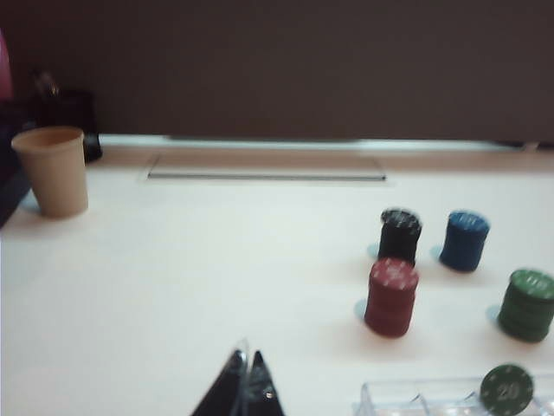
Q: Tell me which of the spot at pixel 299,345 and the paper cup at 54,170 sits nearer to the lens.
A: The closer one is the spot at pixel 299,345.
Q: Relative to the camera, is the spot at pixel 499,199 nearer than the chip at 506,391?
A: No.
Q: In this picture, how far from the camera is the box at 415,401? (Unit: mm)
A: Looks like 285 millimeters.
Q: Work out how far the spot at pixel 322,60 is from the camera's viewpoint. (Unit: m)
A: Around 0.646 meters.
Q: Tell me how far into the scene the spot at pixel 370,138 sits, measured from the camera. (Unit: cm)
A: Around 71.8 centimeters.
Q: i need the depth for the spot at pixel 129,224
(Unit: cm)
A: 47.8 centimeters from the camera.
